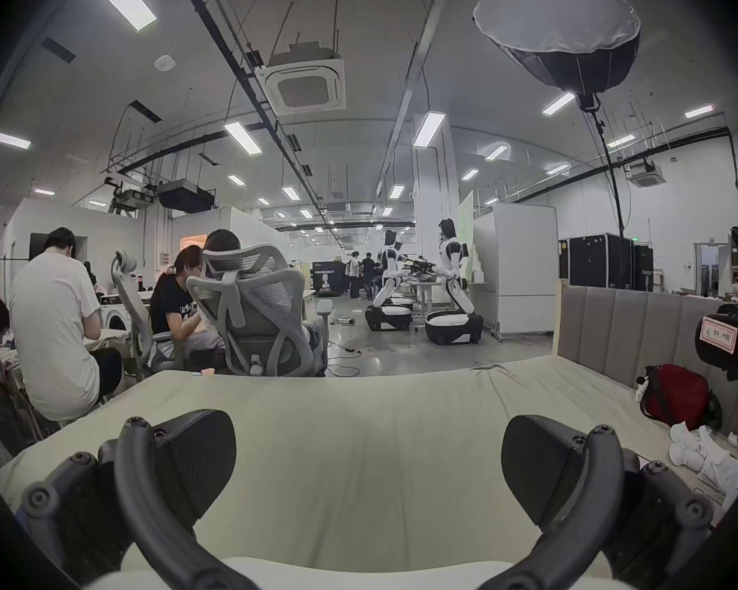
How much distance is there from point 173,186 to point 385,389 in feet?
22.50

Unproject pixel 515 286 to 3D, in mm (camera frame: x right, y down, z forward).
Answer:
(1897, -118, 2796)

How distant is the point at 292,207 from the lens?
7.52 metres

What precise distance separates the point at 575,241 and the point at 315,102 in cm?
461.8

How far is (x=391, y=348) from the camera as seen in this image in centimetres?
279.2

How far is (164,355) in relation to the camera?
41.38 inches

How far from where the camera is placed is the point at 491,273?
303.2 cm

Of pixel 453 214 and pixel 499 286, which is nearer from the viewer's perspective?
pixel 499 286

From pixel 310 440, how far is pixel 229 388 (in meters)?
0.47

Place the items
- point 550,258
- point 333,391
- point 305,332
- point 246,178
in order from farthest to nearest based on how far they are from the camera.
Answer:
point 246,178, point 550,258, point 305,332, point 333,391

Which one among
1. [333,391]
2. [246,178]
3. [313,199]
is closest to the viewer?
[333,391]

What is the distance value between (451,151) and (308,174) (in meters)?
4.50

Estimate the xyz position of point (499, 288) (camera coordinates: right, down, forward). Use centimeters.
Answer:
(166.4, -8.7, 283.3)

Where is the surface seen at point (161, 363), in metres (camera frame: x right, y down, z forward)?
(-1.195, 0.386, 1.038)

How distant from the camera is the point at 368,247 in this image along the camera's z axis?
738.4 centimetres

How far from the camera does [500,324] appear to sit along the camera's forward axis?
2872mm

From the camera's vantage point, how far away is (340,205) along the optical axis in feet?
25.56

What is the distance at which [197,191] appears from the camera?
5.08 m

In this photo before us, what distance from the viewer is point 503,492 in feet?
1.05

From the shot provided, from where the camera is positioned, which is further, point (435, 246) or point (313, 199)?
point (313, 199)

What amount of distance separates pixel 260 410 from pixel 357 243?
718.8cm

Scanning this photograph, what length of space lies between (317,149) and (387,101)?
8.577ft

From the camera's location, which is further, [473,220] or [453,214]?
[453,214]
